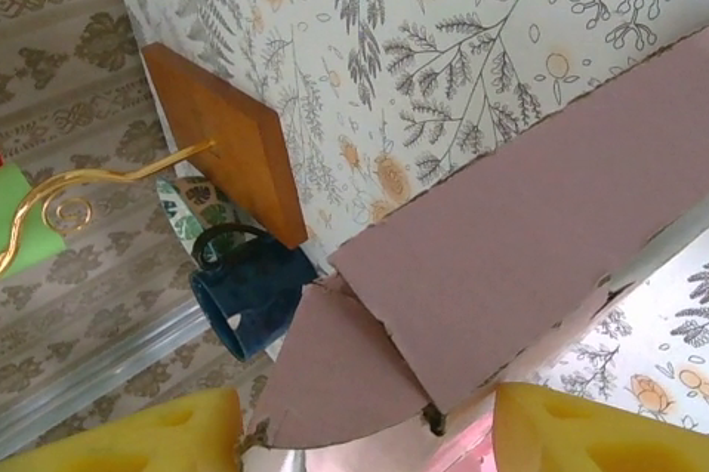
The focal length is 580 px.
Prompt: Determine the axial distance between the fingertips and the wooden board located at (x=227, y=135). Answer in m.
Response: 0.363 m

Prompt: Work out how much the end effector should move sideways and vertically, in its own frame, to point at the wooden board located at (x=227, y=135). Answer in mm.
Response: 105 mm to the left and 78 mm down

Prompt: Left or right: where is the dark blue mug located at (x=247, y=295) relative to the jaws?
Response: Left

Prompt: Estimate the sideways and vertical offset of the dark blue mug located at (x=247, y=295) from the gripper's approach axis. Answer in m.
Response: 0.091 m to the left and 0.198 m down

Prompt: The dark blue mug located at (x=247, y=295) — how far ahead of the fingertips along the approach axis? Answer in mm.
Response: 319 mm

